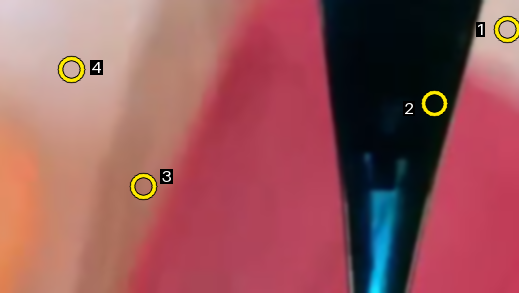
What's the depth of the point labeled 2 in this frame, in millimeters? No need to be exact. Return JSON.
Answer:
{"result_mm": 68}
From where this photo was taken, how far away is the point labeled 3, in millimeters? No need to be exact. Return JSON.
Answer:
{"result_mm": 216}
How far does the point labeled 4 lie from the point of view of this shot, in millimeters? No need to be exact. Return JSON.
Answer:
{"result_mm": 207}
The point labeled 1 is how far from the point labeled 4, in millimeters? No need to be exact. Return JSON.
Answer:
{"result_mm": 160}
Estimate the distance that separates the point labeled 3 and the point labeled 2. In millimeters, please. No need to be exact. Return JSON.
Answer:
{"result_mm": 160}
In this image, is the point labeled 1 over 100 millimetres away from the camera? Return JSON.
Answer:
{"result": true}
